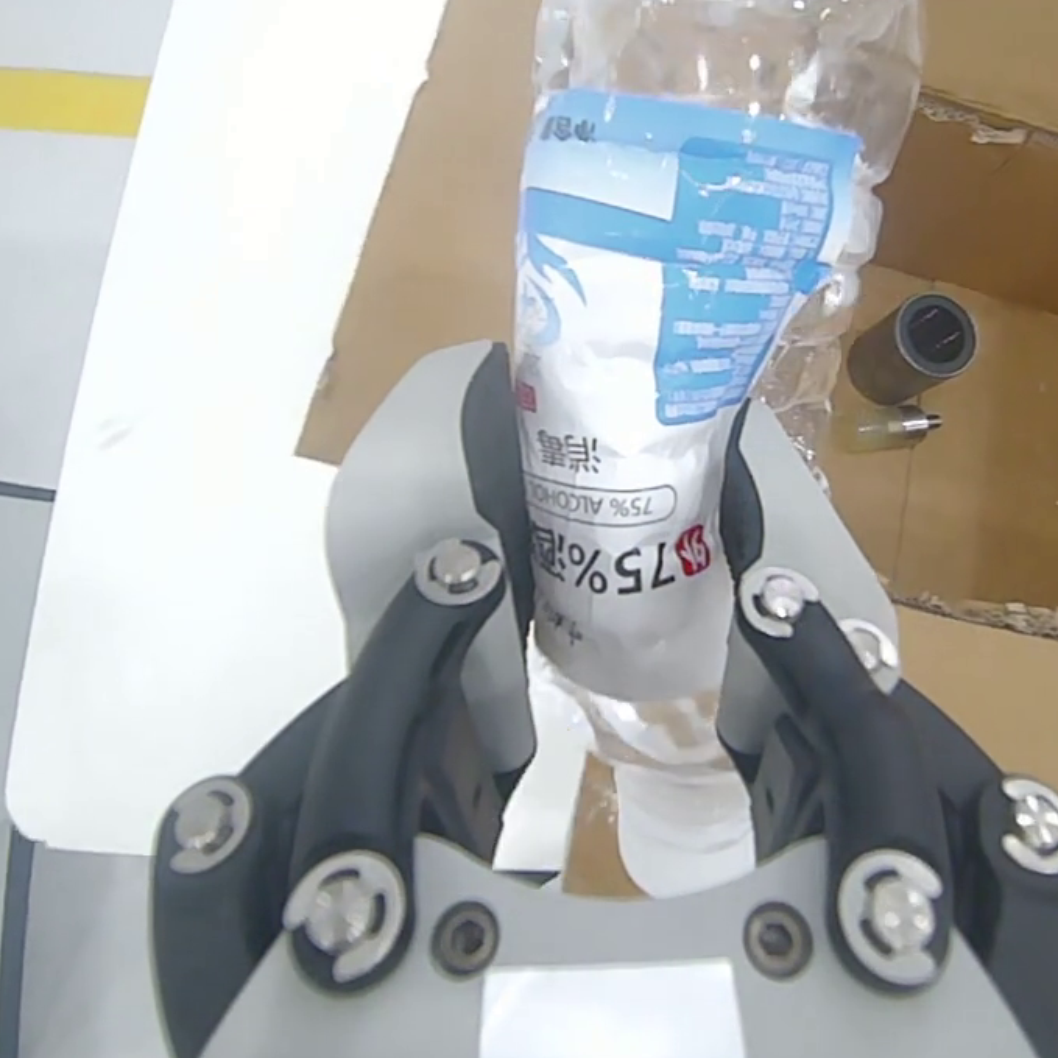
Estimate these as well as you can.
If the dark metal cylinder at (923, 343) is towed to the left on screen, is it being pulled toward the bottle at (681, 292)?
yes

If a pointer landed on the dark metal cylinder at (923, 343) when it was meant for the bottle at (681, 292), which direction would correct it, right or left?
left

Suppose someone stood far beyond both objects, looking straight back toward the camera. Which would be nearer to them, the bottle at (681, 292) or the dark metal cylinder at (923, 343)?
the dark metal cylinder

